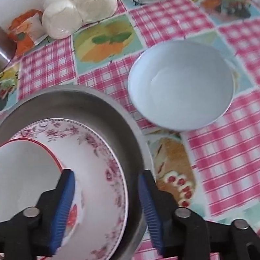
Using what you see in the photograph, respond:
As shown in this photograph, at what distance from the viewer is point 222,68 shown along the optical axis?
199 mm

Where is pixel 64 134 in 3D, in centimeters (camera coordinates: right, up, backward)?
(-7.3, -0.6, -21.9)

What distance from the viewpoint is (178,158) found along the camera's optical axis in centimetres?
22.5

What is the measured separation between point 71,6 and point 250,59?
0.312 meters

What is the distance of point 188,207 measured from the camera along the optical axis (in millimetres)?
201

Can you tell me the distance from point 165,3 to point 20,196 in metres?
0.402

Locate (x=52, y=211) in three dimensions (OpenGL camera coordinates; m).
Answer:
(-0.032, -0.036, -0.077)

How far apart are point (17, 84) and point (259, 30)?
0.461 metres

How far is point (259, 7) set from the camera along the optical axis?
0.277 m

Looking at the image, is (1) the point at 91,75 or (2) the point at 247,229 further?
(1) the point at 91,75

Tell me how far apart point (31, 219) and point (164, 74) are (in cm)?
21.3

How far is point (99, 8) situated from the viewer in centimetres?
31.9

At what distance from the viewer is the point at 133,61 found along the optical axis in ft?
0.960

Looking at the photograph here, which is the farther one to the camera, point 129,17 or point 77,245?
point 129,17

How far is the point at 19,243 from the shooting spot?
54mm

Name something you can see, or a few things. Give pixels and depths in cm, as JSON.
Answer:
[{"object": "pale round bowl", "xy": [181, 84], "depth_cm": 23.0}]

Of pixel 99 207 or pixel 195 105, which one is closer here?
pixel 99 207

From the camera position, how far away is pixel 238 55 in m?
0.253
